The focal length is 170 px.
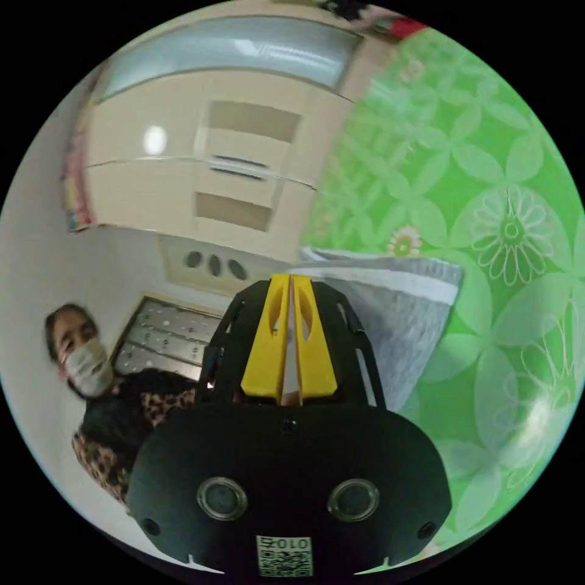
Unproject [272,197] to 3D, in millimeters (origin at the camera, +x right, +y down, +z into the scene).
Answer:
(-119, -558, 855)

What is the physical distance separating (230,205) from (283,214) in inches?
12.60

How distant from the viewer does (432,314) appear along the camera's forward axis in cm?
12.4

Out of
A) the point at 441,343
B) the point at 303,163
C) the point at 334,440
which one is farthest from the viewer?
the point at 303,163

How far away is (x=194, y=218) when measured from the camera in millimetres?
913

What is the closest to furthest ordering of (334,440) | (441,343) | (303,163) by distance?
(334,440) < (441,343) < (303,163)

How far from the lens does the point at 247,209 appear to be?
902 mm

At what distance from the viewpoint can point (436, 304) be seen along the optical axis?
0.12 meters

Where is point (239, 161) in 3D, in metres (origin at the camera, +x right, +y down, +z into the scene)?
(-0.282, -0.710, 0.694)

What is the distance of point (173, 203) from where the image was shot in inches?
32.08

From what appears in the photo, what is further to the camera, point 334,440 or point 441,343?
point 441,343

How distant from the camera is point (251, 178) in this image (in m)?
0.77

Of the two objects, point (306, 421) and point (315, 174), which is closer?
point (306, 421)

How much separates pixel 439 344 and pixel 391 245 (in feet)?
0.48

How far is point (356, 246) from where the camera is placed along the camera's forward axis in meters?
0.31

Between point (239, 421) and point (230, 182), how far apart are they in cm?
104.7

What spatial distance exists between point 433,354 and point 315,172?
95.8 cm

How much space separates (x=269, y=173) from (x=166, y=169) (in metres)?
0.62

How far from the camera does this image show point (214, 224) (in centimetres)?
95.7

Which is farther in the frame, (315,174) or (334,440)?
(315,174)

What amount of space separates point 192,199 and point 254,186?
0.39 m

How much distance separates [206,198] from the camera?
828mm

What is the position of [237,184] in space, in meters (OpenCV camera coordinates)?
(-0.308, -0.622, 0.787)
